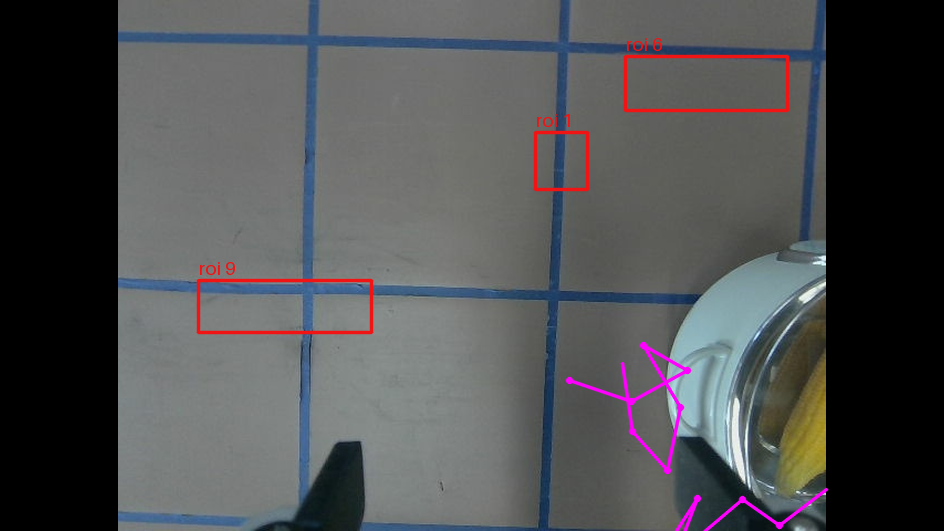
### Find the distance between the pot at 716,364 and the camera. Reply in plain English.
The depth is 0.389 meters.

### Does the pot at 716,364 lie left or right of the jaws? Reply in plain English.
I'd say right.

